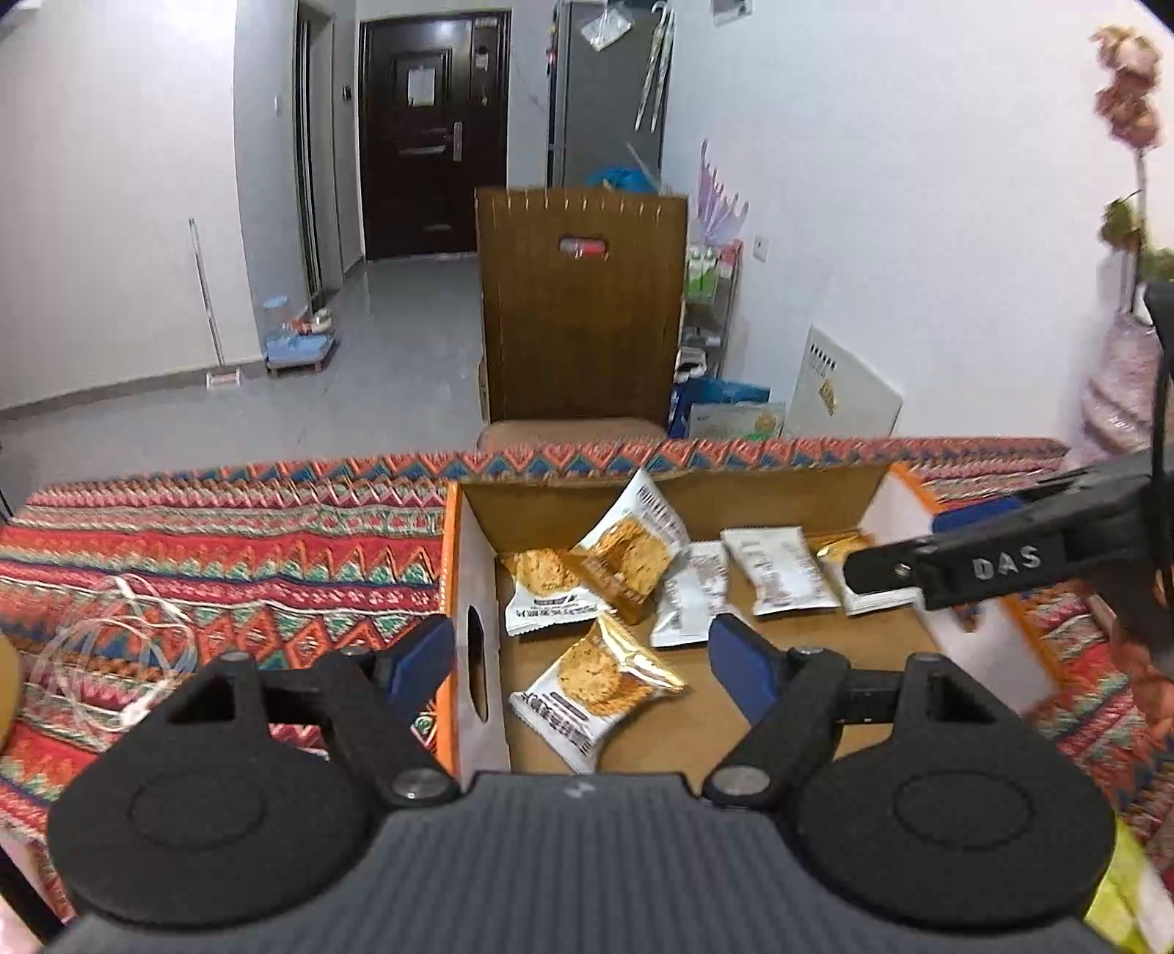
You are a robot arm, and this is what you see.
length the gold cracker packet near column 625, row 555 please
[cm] Around 7.4 cm long.
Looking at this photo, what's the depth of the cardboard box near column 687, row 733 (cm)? Depth: 27.4 cm.
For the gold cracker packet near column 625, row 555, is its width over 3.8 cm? Yes
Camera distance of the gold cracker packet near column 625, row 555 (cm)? The gold cracker packet near column 625, row 555 sits about 32.4 cm away.
